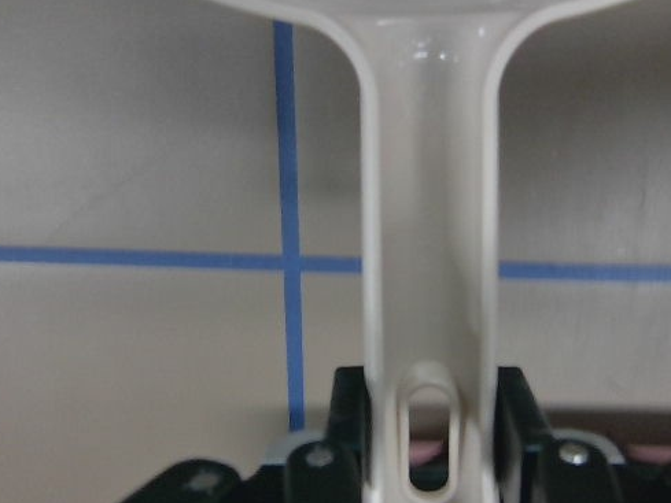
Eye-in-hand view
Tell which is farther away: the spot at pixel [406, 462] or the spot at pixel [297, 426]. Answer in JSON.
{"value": "spot at pixel [297, 426]"}
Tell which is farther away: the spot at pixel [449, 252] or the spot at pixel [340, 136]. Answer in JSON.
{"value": "spot at pixel [340, 136]"}
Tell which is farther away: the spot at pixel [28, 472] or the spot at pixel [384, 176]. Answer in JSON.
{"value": "spot at pixel [28, 472]"}
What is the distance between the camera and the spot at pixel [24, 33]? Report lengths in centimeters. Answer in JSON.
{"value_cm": 34}
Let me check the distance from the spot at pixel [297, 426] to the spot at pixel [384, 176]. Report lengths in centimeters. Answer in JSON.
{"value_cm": 28}
